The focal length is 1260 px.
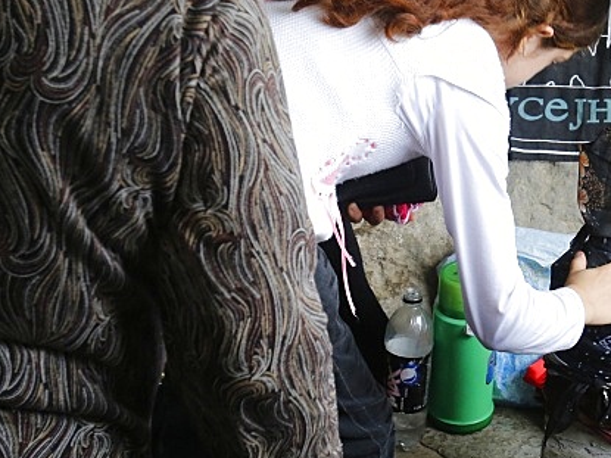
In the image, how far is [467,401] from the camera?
9.57 feet

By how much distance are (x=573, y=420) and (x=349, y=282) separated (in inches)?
20.0

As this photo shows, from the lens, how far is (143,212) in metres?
1.03

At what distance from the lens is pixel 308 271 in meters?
1.09

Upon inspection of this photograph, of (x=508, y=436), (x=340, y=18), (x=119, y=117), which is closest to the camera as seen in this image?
(x=119, y=117)

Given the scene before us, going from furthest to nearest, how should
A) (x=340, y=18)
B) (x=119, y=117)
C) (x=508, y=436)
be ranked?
1. (x=508, y=436)
2. (x=340, y=18)
3. (x=119, y=117)

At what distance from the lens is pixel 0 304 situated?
1.05 metres

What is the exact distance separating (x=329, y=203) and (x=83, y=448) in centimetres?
61

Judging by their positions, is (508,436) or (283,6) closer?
(283,6)

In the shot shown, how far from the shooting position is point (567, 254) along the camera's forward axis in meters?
1.85

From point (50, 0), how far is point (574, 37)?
0.91 meters

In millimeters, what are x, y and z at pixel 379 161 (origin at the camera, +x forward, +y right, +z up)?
(1635, 95, 88)

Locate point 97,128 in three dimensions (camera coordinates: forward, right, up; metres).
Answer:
(0.98, -0.16, 0.08)

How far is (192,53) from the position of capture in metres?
0.97

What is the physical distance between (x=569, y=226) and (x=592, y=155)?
1.37 m

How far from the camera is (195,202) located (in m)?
1.02

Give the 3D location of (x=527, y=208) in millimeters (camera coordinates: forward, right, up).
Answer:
(3142, 558, 51)

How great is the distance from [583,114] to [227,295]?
2.18 meters

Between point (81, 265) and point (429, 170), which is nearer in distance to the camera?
point (81, 265)

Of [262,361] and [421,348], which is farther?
[421,348]

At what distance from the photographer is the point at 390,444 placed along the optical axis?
1.87m

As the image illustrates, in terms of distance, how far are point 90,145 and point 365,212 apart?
2.84 ft

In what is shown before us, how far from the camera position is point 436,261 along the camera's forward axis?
3157 millimetres
